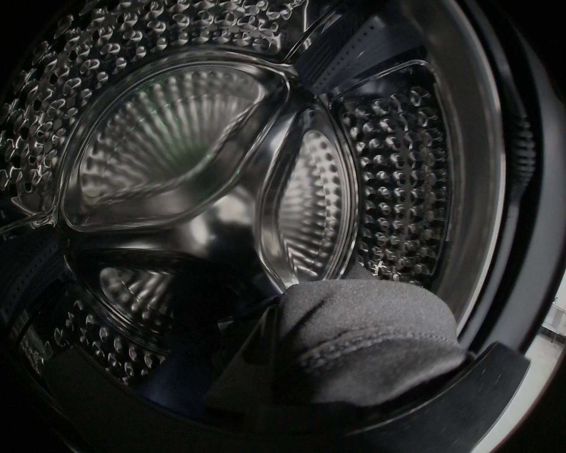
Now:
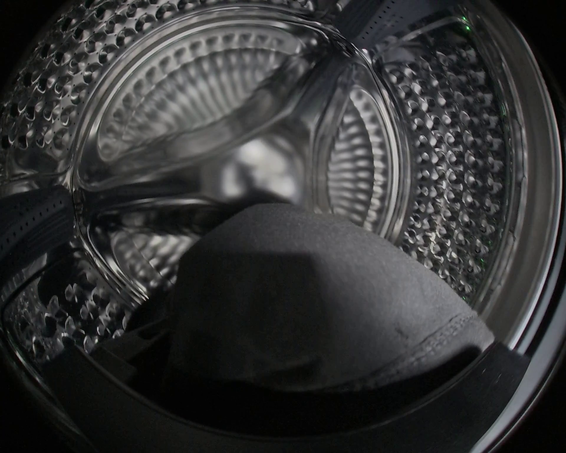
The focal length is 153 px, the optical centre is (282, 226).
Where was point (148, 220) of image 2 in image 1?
[129, 259]
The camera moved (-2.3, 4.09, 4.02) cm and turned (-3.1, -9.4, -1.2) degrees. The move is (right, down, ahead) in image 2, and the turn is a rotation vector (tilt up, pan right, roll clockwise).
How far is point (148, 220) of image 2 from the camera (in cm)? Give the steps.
In image 1: (129, 259)
Lens distortion: too large to triangulate
Estimated depth ~ 13.4 cm
